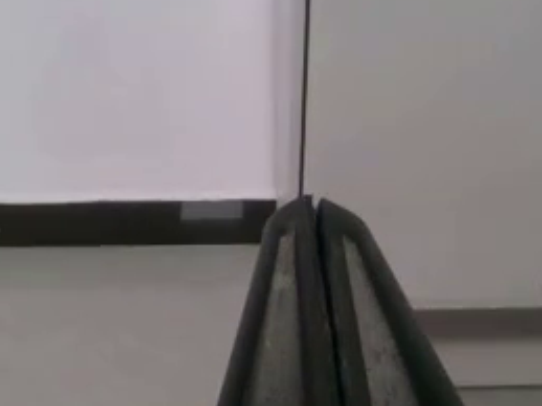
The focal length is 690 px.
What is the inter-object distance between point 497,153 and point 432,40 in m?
0.113

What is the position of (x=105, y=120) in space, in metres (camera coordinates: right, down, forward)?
(-0.188, -0.092, 0.771)

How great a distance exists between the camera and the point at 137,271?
82.5 centimetres

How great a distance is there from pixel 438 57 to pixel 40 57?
438 millimetres

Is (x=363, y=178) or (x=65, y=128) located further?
(x=65, y=128)

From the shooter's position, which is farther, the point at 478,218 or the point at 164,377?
the point at 164,377

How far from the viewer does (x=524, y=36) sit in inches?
18.96

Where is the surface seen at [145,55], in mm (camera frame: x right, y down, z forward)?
(-135, -155, 733)

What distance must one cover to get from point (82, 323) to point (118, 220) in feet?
0.457

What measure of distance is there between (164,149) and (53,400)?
0.995 ft

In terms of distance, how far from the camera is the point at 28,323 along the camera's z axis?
29.82 inches

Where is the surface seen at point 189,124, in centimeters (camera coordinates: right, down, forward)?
(-9.5, -8.8, 78.0)

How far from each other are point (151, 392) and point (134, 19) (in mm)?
384

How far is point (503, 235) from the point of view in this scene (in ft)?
1.923

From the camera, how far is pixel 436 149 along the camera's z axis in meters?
0.529

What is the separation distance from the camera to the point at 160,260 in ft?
2.753

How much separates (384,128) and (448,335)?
30.1cm

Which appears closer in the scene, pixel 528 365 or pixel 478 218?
pixel 478 218

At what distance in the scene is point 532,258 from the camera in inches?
23.79

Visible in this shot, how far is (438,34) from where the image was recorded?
475 millimetres

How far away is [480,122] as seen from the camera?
1.702ft
